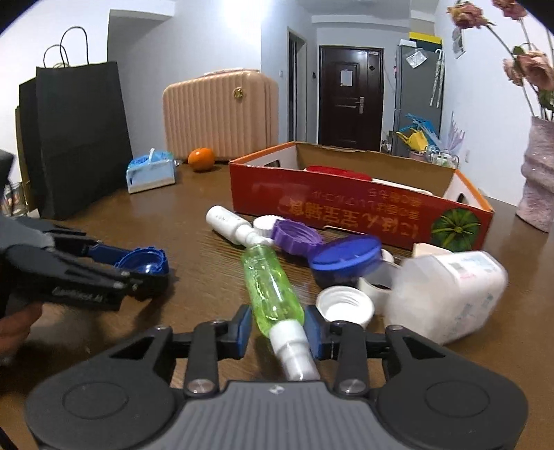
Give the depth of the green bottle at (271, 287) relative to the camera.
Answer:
about 16.3cm
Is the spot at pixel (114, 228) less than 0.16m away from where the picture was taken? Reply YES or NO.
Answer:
NO
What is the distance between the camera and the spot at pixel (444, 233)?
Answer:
about 23.8cm
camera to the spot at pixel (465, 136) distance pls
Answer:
about 140.6cm
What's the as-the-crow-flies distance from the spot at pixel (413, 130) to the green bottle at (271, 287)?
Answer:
about 283.1cm
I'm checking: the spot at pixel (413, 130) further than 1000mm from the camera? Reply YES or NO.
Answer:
YES
